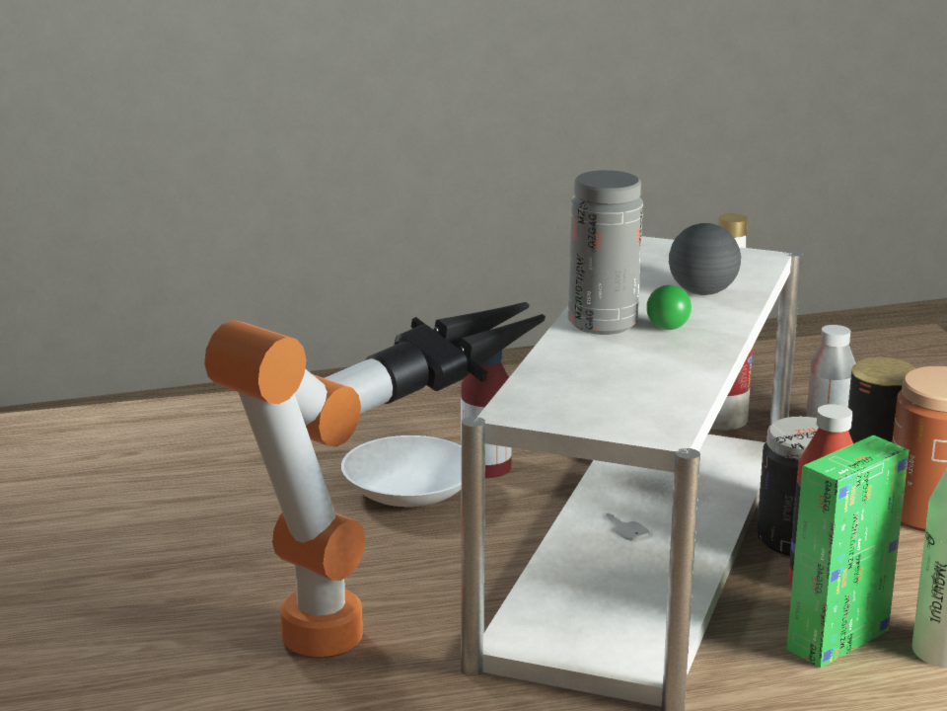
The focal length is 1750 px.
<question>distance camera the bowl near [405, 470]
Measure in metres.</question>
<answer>1.79 m</answer>
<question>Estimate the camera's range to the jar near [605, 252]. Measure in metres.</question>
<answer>1.51 m</answer>
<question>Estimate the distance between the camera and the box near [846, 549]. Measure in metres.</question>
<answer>1.44 m</answer>
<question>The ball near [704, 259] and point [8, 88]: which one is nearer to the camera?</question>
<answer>the ball near [704, 259]</answer>
